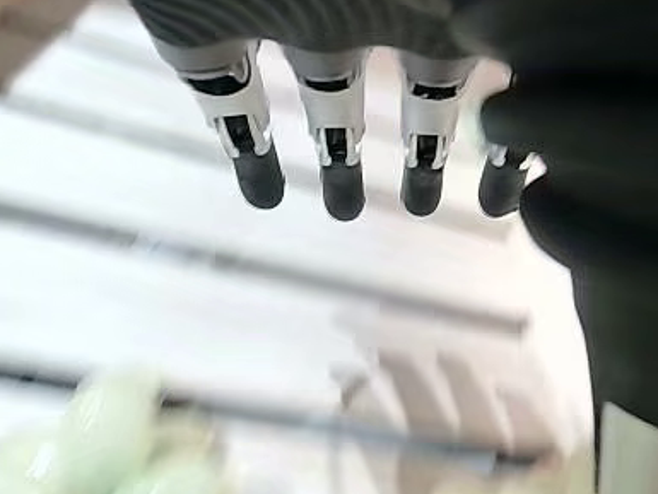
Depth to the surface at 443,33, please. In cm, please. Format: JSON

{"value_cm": 8.4}

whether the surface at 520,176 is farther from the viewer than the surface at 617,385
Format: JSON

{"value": true}

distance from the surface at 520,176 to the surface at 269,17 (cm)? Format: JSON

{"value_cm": 8.4}

